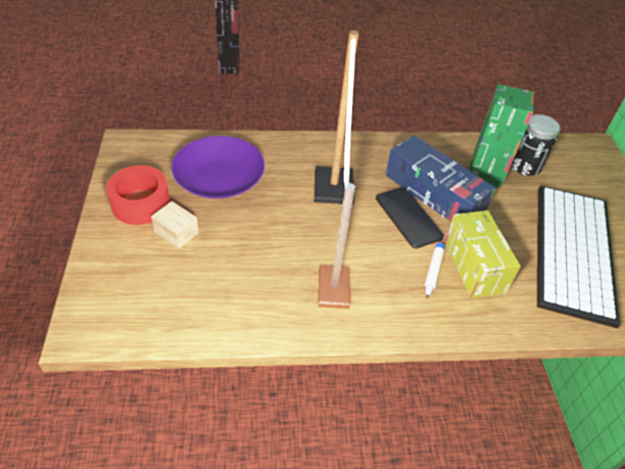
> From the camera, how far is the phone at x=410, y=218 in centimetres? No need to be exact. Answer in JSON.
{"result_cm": 107}
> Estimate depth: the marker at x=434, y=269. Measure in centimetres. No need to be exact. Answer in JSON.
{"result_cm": 98}
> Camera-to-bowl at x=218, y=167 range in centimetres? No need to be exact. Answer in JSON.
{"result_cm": 113}
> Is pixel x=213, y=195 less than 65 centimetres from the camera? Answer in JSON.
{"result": false}
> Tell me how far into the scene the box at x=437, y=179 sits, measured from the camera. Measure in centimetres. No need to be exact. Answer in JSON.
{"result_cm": 105}
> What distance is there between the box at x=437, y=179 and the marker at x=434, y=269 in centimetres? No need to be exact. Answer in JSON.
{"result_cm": 18}
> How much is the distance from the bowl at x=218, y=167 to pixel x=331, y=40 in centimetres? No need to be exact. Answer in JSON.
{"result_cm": 181}
